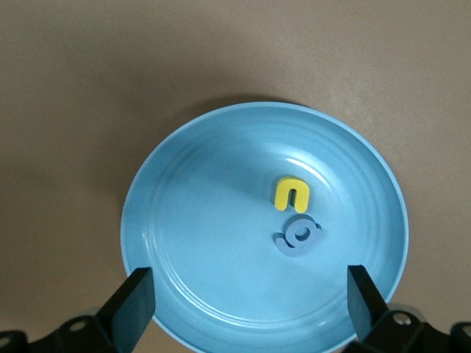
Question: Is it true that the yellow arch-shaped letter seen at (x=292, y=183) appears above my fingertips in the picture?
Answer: yes

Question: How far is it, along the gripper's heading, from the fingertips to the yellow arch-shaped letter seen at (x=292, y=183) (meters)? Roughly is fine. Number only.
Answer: 0.07

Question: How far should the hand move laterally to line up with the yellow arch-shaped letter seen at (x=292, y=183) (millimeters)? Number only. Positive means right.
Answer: 25

